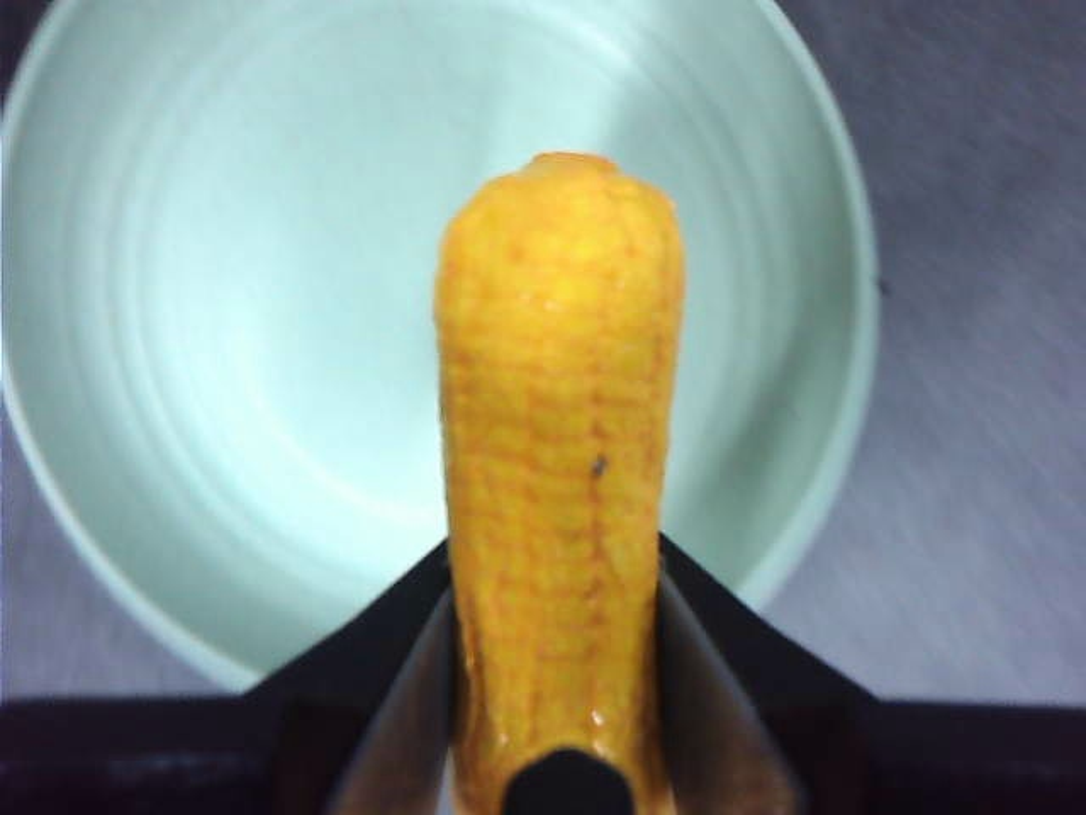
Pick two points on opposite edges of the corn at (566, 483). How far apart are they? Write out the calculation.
Real size ≈ 2.8 cm
Opposite edges: (447, 484), (663, 483)
Size in the image = √((663 − 447)² + (484 − 483)²) = 216 px
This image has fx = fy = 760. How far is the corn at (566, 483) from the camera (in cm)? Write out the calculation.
Depth = focal length × real size ÷ size in the image = 760 × 2.8 ÷ 216 = 9.9 cm
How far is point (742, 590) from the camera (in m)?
0.20
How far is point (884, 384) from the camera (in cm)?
21.4
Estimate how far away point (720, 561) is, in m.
0.20
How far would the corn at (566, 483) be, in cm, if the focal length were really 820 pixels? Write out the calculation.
Depth = focal length × real size ÷ size in the image = 820 × 2.8 ÷ 216 = 10.6 cm
